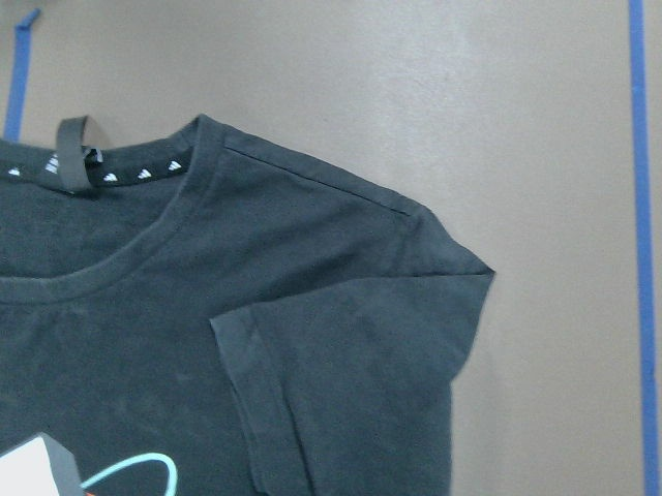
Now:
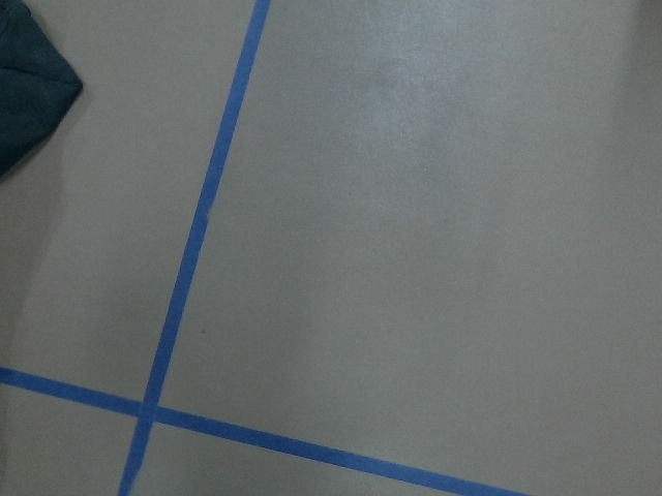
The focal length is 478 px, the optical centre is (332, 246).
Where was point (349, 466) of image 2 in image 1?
out of view
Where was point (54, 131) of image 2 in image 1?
[472, 327]
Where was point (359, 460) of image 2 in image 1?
out of view
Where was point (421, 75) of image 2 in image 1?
out of view
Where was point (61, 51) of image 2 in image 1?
[451, 239]
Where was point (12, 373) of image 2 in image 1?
out of view
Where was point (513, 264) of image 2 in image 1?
out of view
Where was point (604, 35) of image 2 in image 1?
out of view
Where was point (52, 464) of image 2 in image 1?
out of view
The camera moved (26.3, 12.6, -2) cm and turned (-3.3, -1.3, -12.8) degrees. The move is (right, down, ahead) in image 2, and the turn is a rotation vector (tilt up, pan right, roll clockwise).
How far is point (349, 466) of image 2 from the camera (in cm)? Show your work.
Match in image 1: out of view, so can't triangulate
Estimated depth: about 30.4 cm
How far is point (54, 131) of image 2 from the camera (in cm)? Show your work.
Match in image 1: (472, 327)
Lens distortion: small
Without the rotation = (472, 327) rotated by (3.3, 1.3, 12.8) degrees = (464, 330)
Shift in x = 464 - 54 = 410 px
Pixels from centre = 464 - 332 = 132 px
Depth = (focal length * move right - pixels from centre * move ahead) / shift = (478 * 26.3 - 132 * (-2)) / 410 = (12571.4 - (-264)) / 410 = 12835.4 / 410 = 31.3 cm
